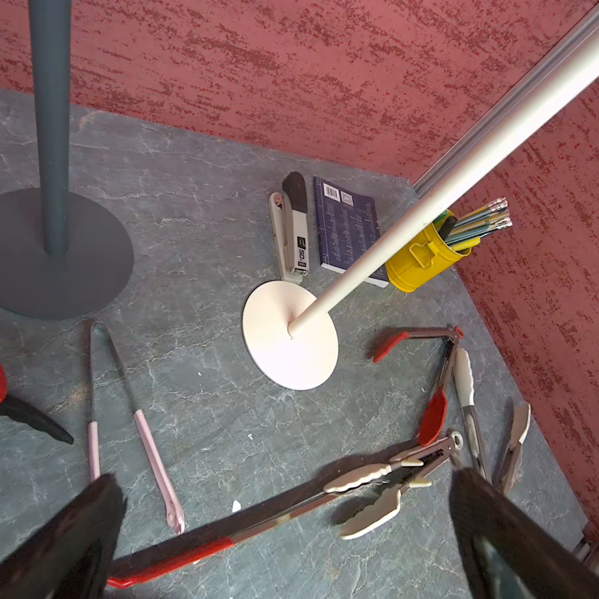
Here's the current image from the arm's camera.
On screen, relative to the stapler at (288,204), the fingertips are lower.
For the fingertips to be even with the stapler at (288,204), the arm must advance 418 mm.
